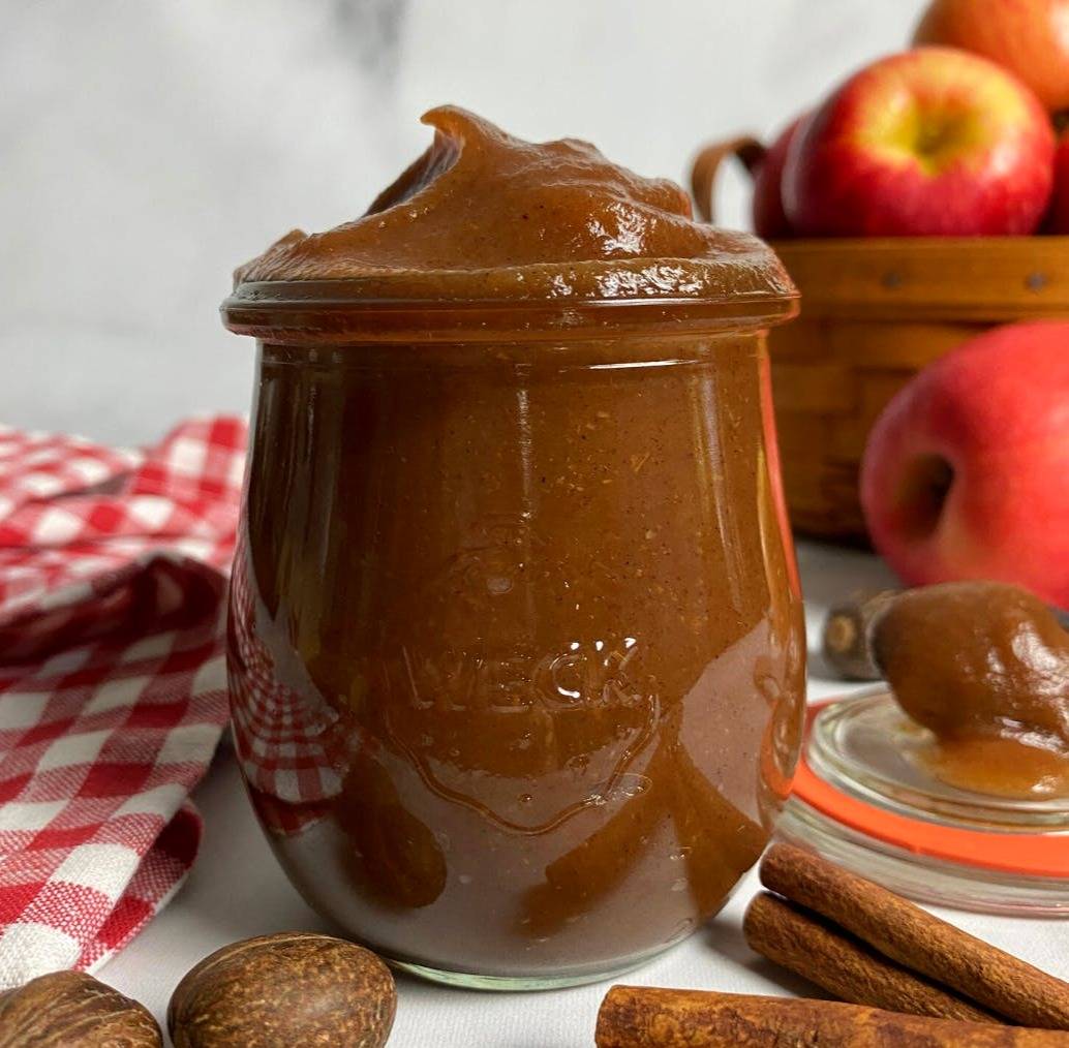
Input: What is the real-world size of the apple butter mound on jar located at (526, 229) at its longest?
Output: 67 mm
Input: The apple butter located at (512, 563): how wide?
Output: 69 mm
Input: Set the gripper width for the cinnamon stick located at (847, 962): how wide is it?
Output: 8 mm
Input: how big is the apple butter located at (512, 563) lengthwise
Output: 106 mm
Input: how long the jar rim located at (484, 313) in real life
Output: 69 mm
